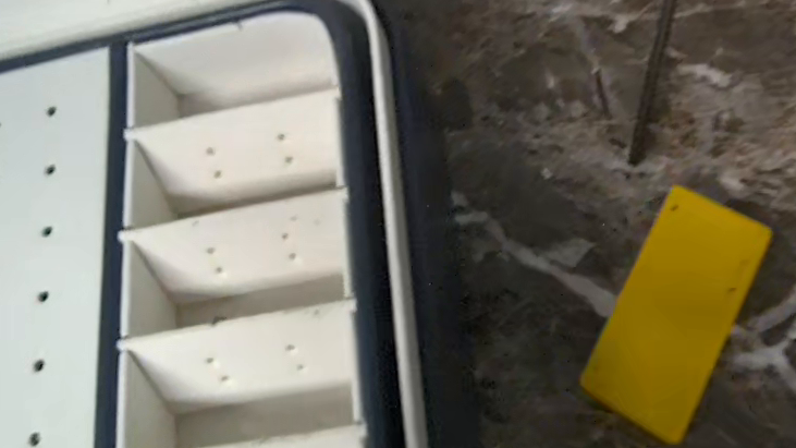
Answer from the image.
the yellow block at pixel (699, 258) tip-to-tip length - 0.059 m
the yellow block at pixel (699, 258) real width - 0.028 m
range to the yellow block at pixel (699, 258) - 0.196 m
